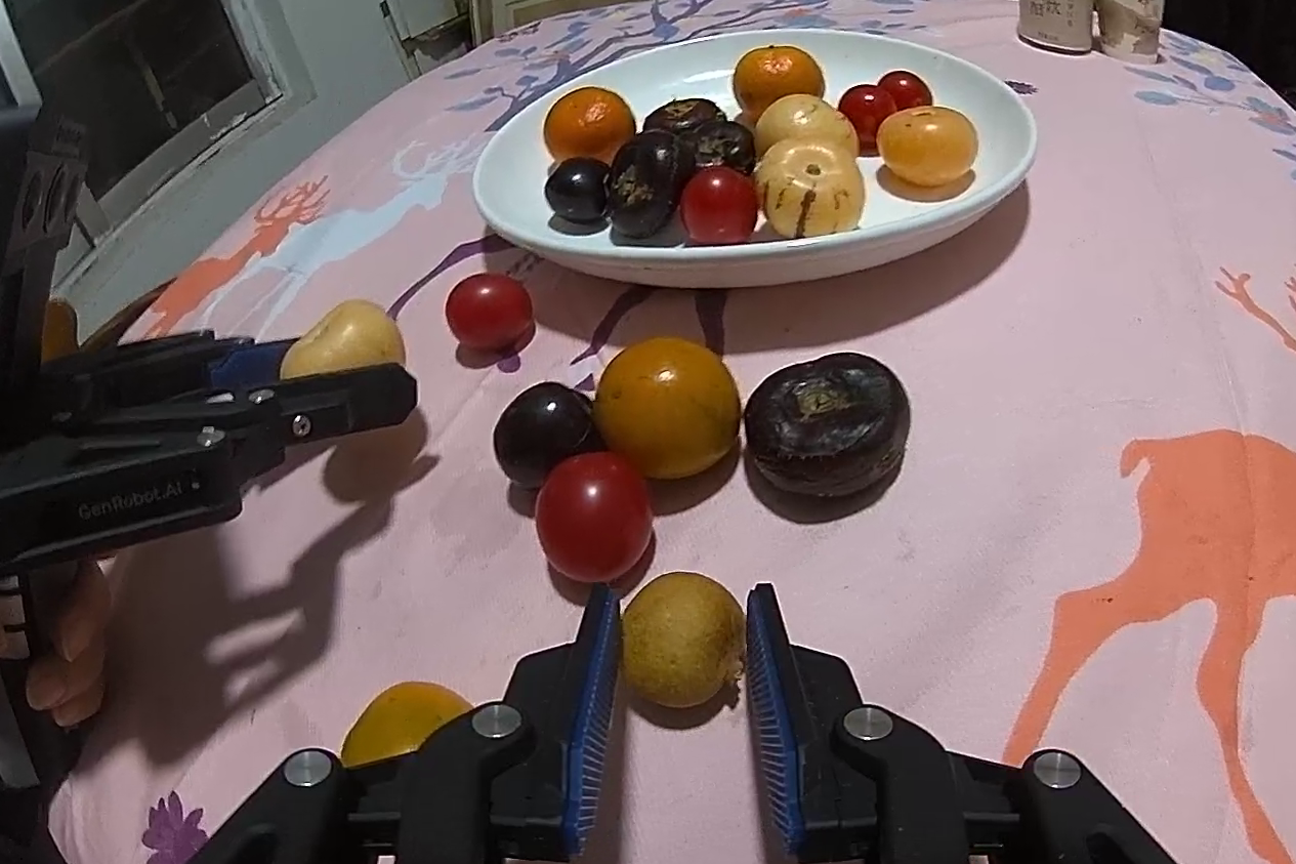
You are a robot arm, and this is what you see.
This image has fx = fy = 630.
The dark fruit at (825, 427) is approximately 0.042 meters in width.
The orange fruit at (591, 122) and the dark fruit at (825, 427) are 0.200 meters apart.
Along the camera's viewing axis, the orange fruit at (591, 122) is 0.263 meters out.
